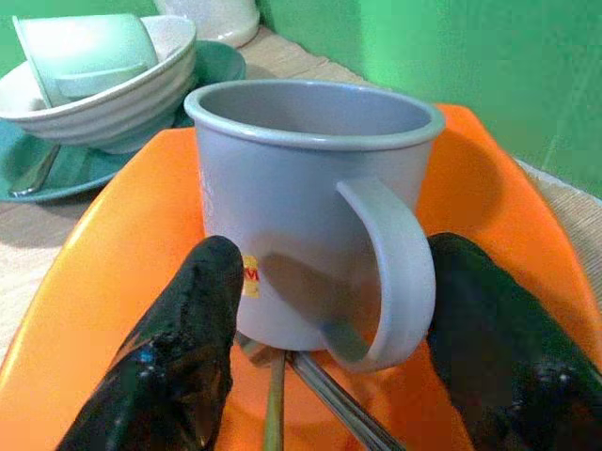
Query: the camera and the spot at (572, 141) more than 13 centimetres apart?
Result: yes
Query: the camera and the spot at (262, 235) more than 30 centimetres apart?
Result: no
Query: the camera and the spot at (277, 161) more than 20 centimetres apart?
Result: no
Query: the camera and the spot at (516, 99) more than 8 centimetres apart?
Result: yes
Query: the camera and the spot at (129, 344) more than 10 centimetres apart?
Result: no
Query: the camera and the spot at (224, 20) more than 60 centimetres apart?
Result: no
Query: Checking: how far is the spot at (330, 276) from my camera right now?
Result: approx. 11.3 centimetres
